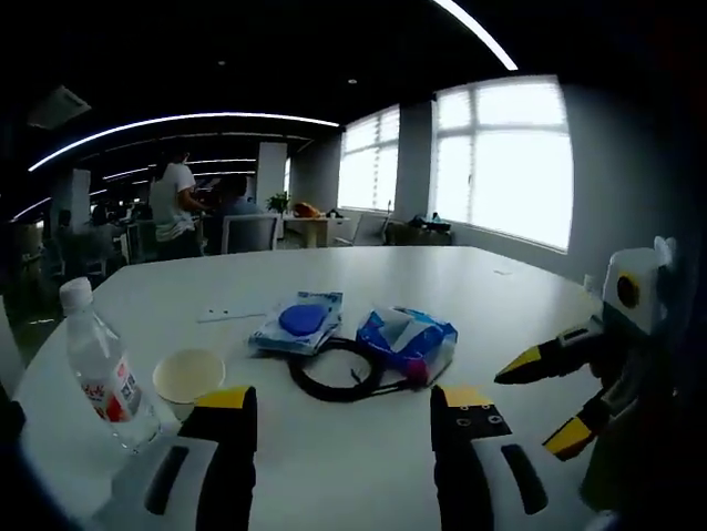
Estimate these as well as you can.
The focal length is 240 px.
How much distance separates the camera from the paper slip at (x=226, y=315)?
42.4 cm
How far is point (x=259, y=334) from me, looking through this camera?
33.1 cm
Compute the norm of the vector from the blue tissue pack at (x=407, y=340) to the flat blue pack at (x=296, y=324).
18.5 cm
dist the paper cup at (x=190, y=379) to the paper slip at (x=226, y=315)?
29.7 cm
Estimate depth: the paper cup at (x=190, y=379).
15.1 cm
i need the depth for the blue tissue pack at (x=407, y=340)
31.2 cm
Camera-to-flat blue pack at (x=296, y=324) range?
37.9 cm
